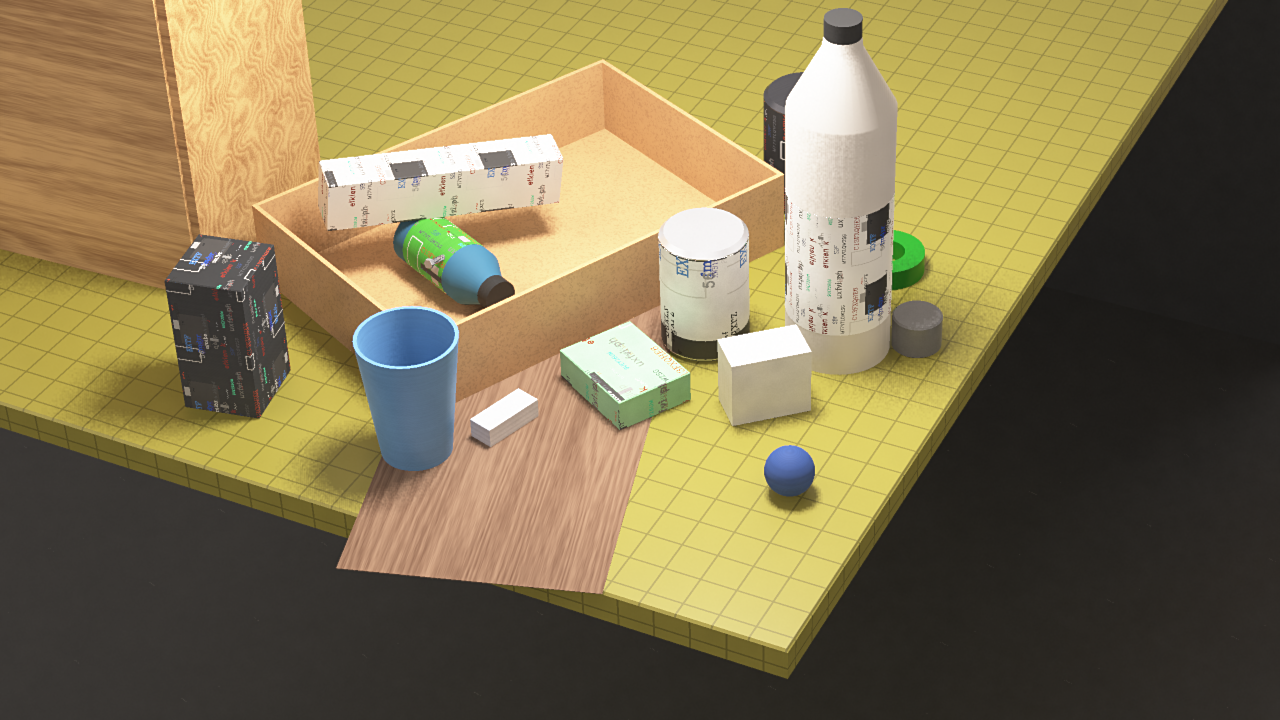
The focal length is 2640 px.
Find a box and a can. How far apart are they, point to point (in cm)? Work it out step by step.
Box: pixel (228, 325), depth ≈ 210.6 cm
Can: pixel (703, 281), depth ≈ 214.8 cm
Difference in the image plane ≈ 38.1 cm
Depth difference = 214.8 − 210.6 = 4.2 cm
Distance = √(difference in the image plane² + depth difference²) = √(38.1² + 4.2²) = 38.3 cm
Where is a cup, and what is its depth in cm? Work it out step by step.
Position in the image: (410, 383)
Opposite edges: (406, 306), (406, 470)
Apparent size = 470 − 306 = 164 px
True size ≈ 13.0 cm
Depth = focal length × true size / apparent size = 2640 × 13.0 / 164 = 209.3 cm
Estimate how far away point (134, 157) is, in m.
2.233
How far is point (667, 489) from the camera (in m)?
2.070
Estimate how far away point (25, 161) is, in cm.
229.1
